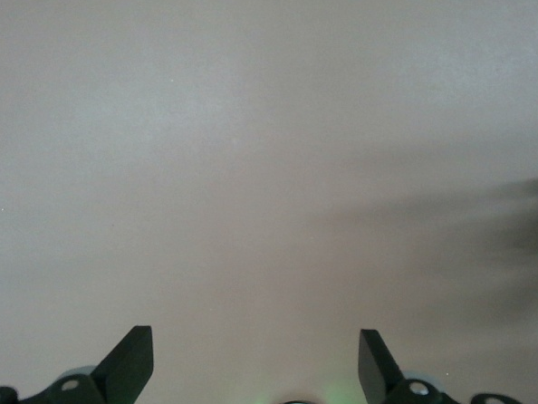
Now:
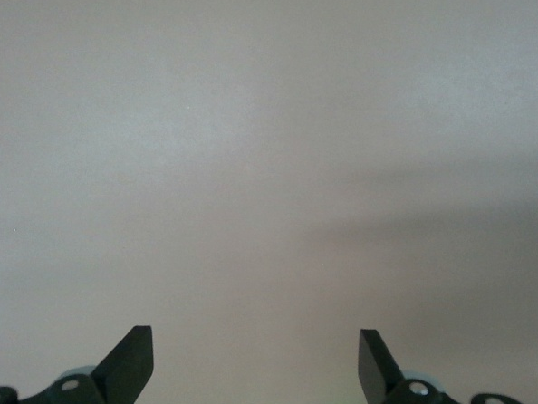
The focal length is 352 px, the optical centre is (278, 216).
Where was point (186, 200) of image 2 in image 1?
[175, 178]
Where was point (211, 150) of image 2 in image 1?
[199, 126]
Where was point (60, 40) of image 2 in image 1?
[39, 15]
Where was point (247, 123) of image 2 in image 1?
[234, 97]
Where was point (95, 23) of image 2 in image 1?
out of view
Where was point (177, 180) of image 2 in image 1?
[166, 158]
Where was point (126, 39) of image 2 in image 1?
[107, 12]
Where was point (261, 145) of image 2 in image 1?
[249, 119]
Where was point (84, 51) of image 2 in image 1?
[65, 26]
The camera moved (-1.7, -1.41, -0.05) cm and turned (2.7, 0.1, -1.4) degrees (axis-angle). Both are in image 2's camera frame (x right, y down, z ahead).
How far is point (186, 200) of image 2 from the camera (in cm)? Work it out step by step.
Same point in image 1: (175, 178)
Lens distortion: small
With the camera's turn undone = (175, 178) rotated by (-2.7, -0.1, 1.4) degrees = (176, 192)
Disparity in x = 176 - 186 = -10 px
Pixels from centre = 176 - 278 = -102 px
Depth = (focal length * move right - pixels from centre * move ahead) / disparity = (352 * (-1.7) - (-102) * (-0.05)) / (-10) = (-598.4 - 5.1) / (-10) = -603.5 / (-10) = 60.4 cm
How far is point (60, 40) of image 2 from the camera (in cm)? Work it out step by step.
Same point in image 1: (39, 15)
Lens distortion: small
With the camera's turn undone = (39, 15) rotated by (-2.7, -0.1, 1.4) degrees = (49, 31)
Disparity in x = 49 - 60 = -11 px
Pixels from centre = 49 - 278 = -229 px
Depth = (focal length * move right - pixels from centre * move ahead) / disparity = (352 * (-1.7) - (-229) * (-0.05)) / (-11) = (-598.4 - 11.45) / (-11) = -609.85 / (-11) = 55.4 cm
